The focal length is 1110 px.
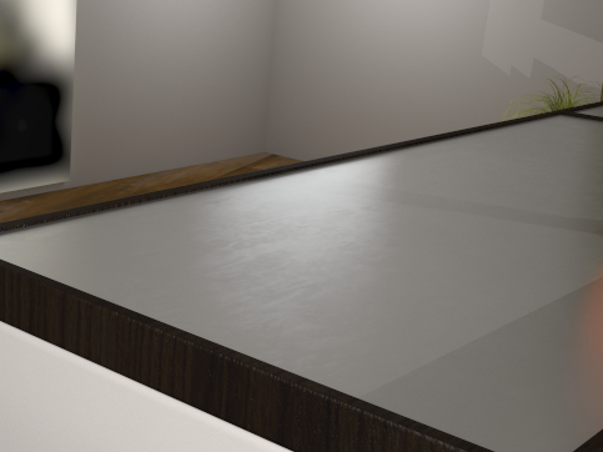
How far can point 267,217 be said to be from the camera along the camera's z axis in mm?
1277

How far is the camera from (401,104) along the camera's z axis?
652 centimetres

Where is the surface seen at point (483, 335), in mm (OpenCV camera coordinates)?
(154, 92, 969)

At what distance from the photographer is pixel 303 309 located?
0.99 meters

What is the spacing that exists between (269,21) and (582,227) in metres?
5.72

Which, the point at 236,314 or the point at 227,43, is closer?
the point at 236,314

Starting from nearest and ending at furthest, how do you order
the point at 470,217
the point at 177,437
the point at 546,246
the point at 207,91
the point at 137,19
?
the point at 177,437 < the point at 546,246 < the point at 470,217 < the point at 137,19 < the point at 207,91

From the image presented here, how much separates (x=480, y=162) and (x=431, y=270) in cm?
58

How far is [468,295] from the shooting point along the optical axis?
1.07 m

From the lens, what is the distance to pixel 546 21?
5.91 m

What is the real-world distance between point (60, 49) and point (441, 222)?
4.54 m

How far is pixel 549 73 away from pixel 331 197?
479 centimetres

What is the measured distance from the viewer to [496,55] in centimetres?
611

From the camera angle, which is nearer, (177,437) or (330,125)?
(177,437)

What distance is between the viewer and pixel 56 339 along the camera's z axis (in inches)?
38.6

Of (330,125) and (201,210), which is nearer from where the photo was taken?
(201,210)

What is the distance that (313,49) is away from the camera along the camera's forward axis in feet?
22.4

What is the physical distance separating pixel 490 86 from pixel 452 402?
5.49 meters

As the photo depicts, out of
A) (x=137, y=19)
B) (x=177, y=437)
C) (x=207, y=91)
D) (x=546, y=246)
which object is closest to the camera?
(x=177, y=437)

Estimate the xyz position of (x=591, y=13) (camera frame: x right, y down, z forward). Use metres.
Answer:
(1.48, -1.09, 5.76)

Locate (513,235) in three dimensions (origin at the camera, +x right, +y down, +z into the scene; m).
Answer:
(0.24, 0.01, 1.30)

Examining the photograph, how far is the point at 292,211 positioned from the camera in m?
1.31

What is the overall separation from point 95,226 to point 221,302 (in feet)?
0.84
